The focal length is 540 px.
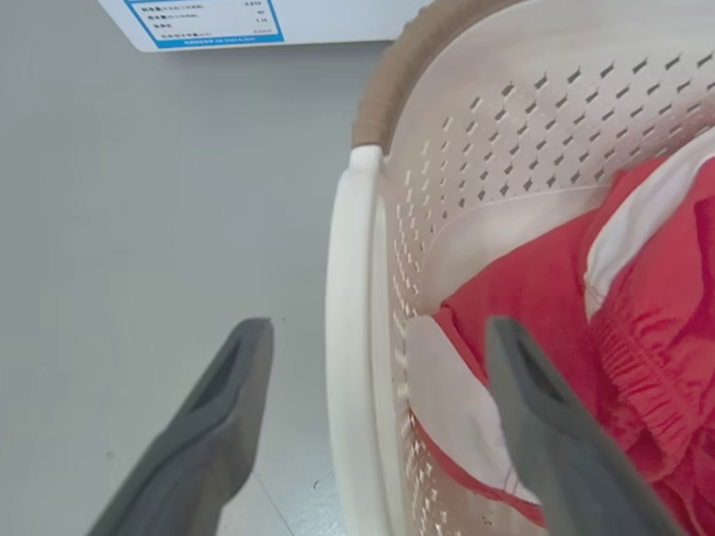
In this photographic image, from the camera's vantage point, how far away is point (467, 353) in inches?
9.07

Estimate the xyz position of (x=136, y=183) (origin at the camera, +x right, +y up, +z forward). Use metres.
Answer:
(-0.129, 0.049, 0.323)

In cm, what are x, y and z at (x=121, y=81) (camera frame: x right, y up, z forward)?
(-14.5, 11.5, 34.0)

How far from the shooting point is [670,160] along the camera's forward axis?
0.688 feet

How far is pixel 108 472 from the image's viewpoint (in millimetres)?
281

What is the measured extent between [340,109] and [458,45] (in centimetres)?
14.5

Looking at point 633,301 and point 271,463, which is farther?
point 271,463

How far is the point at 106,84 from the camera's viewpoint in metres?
0.341

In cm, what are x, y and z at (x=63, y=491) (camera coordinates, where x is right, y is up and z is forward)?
(-15.5, -11.8, 28.1)

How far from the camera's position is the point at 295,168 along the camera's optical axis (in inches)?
12.34

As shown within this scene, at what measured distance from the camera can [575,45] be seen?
19.5 centimetres

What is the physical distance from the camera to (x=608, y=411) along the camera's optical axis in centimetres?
20.4

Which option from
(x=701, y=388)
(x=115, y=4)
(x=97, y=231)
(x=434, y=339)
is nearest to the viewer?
(x=701, y=388)

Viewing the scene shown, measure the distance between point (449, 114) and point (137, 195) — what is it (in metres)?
0.199

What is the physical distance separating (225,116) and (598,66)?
8.24 inches

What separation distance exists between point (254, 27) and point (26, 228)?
177 millimetres

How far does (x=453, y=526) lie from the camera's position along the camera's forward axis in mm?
214

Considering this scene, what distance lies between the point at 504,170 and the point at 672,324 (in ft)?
0.341

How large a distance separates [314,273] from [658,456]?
188 mm

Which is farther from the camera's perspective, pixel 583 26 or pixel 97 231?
pixel 97 231

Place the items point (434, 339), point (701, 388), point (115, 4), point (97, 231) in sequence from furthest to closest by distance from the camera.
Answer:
point (97, 231)
point (115, 4)
point (434, 339)
point (701, 388)

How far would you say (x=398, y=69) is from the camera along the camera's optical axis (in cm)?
16.4

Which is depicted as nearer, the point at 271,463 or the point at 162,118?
the point at 271,463
